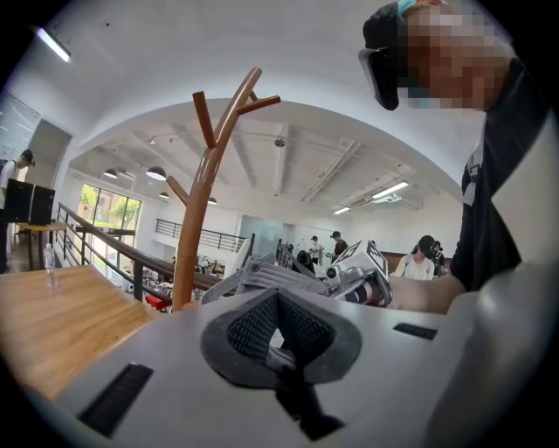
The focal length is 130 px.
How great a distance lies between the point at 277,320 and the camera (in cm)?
9.2

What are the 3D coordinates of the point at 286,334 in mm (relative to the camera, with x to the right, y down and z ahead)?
(5, 87, 84)

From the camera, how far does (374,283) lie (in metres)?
0.176

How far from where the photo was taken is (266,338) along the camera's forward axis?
0.079 m

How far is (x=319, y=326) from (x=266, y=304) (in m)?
0.040

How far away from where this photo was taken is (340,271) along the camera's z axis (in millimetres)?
219

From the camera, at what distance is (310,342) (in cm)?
6.2

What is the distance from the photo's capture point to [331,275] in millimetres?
227

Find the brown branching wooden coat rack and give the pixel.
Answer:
(206, 175)

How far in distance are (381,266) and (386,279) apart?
0.026m

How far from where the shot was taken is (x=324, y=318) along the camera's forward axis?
2.30 inches

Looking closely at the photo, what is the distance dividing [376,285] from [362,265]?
4.2cm

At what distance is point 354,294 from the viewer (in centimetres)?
17.6

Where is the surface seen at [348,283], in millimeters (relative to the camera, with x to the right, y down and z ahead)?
(112, 100, 190)
